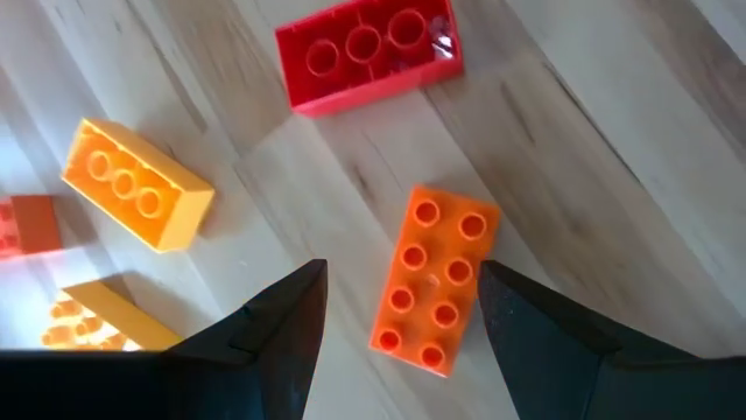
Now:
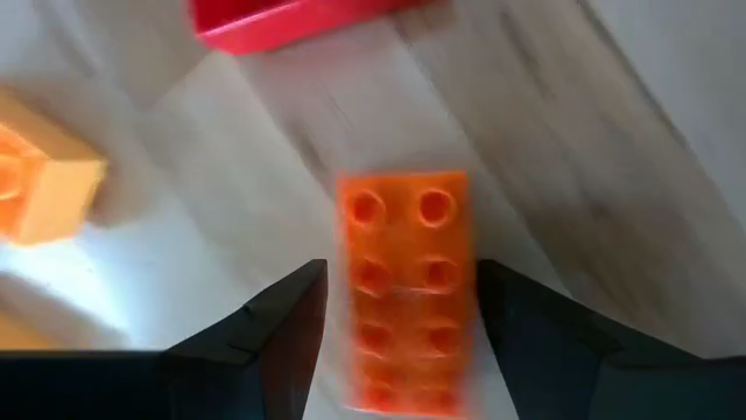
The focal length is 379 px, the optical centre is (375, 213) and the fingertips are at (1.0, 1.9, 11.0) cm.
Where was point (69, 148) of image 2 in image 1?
[193, 183]
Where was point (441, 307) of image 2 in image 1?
[460, 295]
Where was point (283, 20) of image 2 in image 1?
[350, 97]
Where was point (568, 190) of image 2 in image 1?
[552, 212]
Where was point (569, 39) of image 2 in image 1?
[548, 103]
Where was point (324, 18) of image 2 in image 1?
[376, 94]
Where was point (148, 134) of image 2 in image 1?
[245, 172]
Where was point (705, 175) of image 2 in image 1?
[654, 203]
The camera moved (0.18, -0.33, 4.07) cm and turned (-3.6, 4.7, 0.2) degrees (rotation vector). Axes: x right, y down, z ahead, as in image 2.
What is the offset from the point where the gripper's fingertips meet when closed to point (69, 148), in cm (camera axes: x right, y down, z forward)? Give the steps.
Match in image 1: (193, 183)
Lens distortion: small
With the camera's turn undone = (193, 183) rotated by (3.6, -4.7, -0.2) degrees = (151, 158)
Shift in x = 151 − 69 = 82 px
Pixels from centre = 151 − 375 = -224 px
Depth = (focal length × move right − pixels from centre × move ahead) ÷ shift = (379 × 0.18 − (-224) × 4.07) ÷ 82 = (68.22 − (-911.68)) ÷ 82 = 979.9 ÷ 82 = 11.9 cm
Right of the camera = (x − centre x) × depth ÷ focal length = (69 − 375) × 11.9 ÷ 379 = -9.6 cm
Down from the camera = (y − centre y) × depth ÷ focal length = (148 − 213) × 11.9 ÷ 379 = -2.0 cm
Offset = (right, down, depth) − fingertips = (-9.6, -2.0, 11.9) − (1.0, 1.9, 11.0) = (-10.6, -3.9, 0.9) cm
Between the fingers? no
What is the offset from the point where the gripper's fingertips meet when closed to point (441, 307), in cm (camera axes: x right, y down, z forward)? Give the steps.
Match in image 1: (460, 295)
Lens distortion: small
With the camera's turn undone = (460, 295) rotated by (3.6, -4.7, -0.2) degrees = (427, 269)
Shift in y = 269 − 307 = -38 px
Pixels from centre = 269 − 213 = 56 px
Depth = (focal length × move down − pixels from centre × move ahead) ÷ shift = (379 × (-0.33) − 56 × 4.07) ÷ (-38) = (-125.07 − 227.92) ÷ (-38) = -352.99 ÷ (-38) = 9.3 cm
Right of the camera = (x − centre x) × depth ÷ focal length = (441 − 375) × 9.3 ÷ 379 = 1.6 cm
Down from the camera = (y − centre y) × depth ÷ focal length = (307 − 213) × 9.3 ÷ 379 = 2.3 cm
Offset = (right, down, depth) − fingertips = (1.6, 2.3, 9.3) − (1.0, 1.9, 11.0) = (0.6, 0.4, -1.7) cm
Between the fingers? yes
